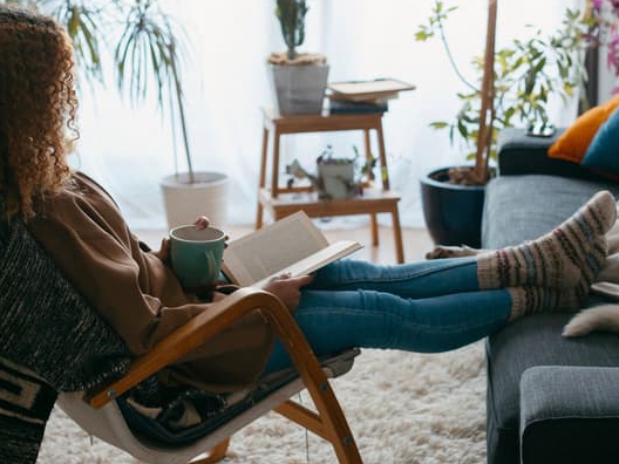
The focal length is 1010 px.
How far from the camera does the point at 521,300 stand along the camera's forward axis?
195 cm

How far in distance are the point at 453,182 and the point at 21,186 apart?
2110mm

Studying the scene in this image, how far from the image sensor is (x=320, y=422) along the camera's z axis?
1.91m

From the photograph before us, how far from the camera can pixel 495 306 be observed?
1.94 metres

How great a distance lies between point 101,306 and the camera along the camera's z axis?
159 centimetres

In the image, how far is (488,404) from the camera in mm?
1789

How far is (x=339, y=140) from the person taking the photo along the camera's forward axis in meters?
4.08

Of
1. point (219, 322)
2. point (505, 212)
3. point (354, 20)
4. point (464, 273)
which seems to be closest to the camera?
point (219, 322)

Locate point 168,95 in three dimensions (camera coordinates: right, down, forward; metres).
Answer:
(-0.56, -0.54, 4.05)

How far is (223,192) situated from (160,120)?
0.55 meters

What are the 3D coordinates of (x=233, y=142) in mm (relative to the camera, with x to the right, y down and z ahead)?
(-306, -364, 4119)

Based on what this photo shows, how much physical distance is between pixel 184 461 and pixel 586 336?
0.74m

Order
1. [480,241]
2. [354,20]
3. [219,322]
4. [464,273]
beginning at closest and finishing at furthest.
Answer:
[219,322]
[464,273]
[480,241]
[354,20]

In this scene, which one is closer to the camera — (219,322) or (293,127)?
(219,322)

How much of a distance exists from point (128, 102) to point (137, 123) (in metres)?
0.09

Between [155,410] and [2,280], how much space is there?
13.3 inches

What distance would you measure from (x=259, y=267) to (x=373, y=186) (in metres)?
1.51

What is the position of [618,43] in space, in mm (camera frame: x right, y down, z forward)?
(1113, -679, 3573)

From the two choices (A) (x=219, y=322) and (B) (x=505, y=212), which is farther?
(B) (x=505, y=212)

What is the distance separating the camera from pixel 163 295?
5.97ft

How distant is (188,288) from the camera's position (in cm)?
190

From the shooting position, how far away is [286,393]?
1774 mm

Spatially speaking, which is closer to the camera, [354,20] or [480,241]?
[480,241]
